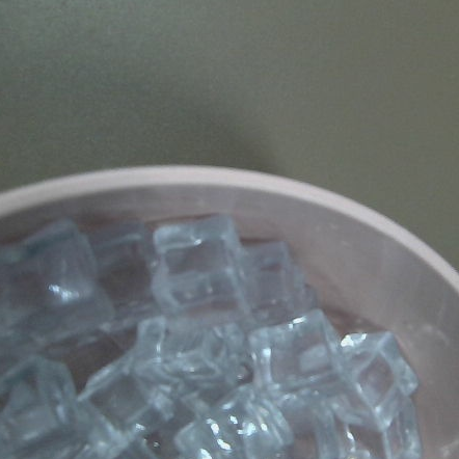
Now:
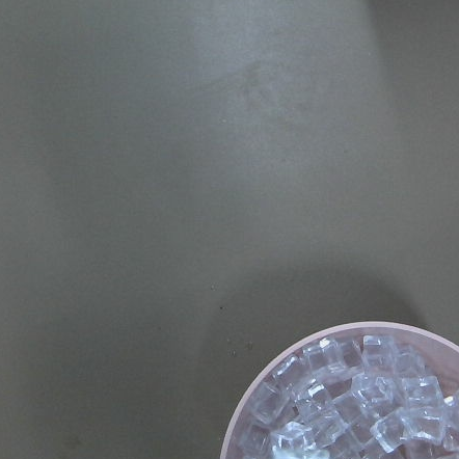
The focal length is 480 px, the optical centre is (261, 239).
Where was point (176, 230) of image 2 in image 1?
out of view
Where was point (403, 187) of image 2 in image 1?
out of view
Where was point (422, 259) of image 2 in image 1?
[290, 67]
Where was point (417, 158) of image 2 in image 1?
out of view
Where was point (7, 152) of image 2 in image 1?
out of view
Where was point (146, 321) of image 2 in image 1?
out of view
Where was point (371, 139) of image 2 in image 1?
out of view
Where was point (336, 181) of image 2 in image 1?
out of view
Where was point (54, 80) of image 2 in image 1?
out of view
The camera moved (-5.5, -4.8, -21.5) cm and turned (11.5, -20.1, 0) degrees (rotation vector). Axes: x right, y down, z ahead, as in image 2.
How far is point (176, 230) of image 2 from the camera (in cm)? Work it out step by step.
Match in image 1: out of view, so can't triangulate
Estimated depth ≈ 41.3 cm
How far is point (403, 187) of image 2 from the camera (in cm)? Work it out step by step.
Match in image 1: out of view, so can't triangulate
Estimated depth ≈ 41.8 cm
